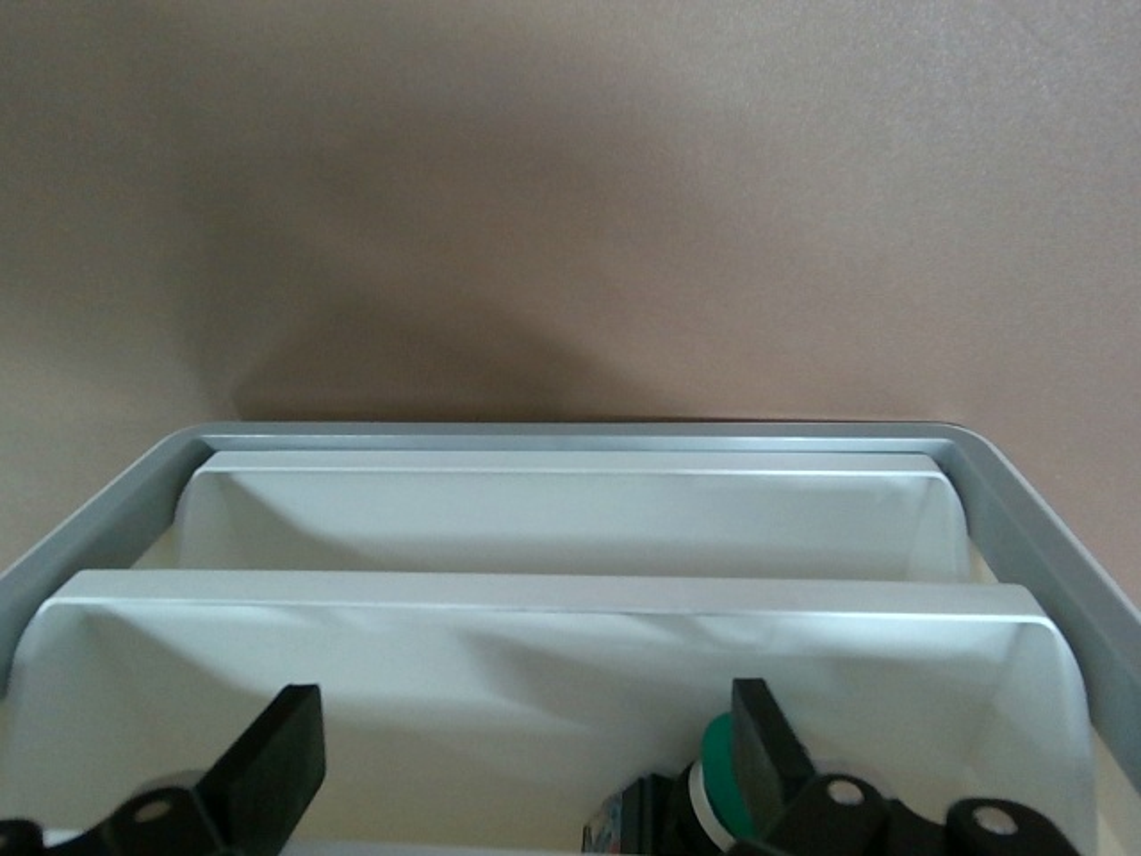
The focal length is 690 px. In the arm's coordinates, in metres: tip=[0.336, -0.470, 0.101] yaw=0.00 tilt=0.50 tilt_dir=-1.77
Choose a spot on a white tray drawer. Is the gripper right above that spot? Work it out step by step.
White tray drawer: pixel (535, 616)
Where the gripper would land: (539, 657)
Gap right in the picture ~ -0.001 m
Gap up in the picture ~ 0.013 m
Picture right, in the arm's axes = (cos(yaw), sin(yaw)) = (cos(0.00), sin(0.00)) = (1.000, 0.000)
Picture up, in the arm's axes = (-sin(yaw), cos(yaw)) = (0.000, 1.000)
Move = gap right * picture right + gap up * picture up = -0.001 * (1.000, 0.000) + 0.013 * (0.000, 1.000) = (-0.001, 0.013) m
Goal = tip + move = (0.336, -0.470) + (-0.001, 0.013) = (0.335, -0.457) m
Length of the move = sqrt((-0.001)**2 + 0.013**2) = 0.013 m
Lined up (within 0.02 m)? 0.013 < 0.02, so yes
